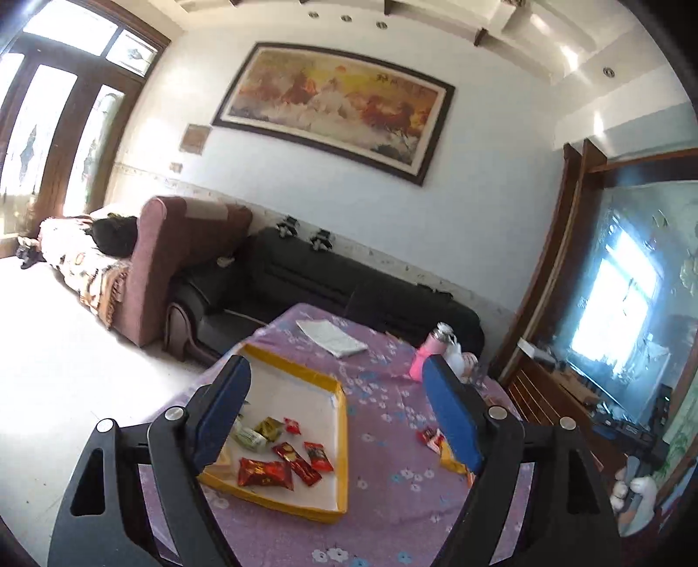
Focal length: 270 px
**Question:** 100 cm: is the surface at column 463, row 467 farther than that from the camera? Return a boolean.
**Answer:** false

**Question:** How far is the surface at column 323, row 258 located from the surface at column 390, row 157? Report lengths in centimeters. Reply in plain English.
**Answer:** The distance separating the surface at column 323, row 258 and the surface at column 390, row 157 is roughly 93.7 cm.

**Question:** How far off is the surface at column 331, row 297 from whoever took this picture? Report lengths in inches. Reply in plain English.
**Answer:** The surface at column 331, row 297 has a depth from the camera of 71.1 in.

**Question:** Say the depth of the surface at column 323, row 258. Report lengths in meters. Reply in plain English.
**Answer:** The camera is separated from the surface at column 323, row 258 by 1.860 m.

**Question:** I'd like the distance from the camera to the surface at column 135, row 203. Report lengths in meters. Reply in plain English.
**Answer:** The estimated depth of the surface at column 135, row 203 from the camera is 2.189 m.

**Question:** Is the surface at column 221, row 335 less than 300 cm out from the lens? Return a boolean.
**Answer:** true

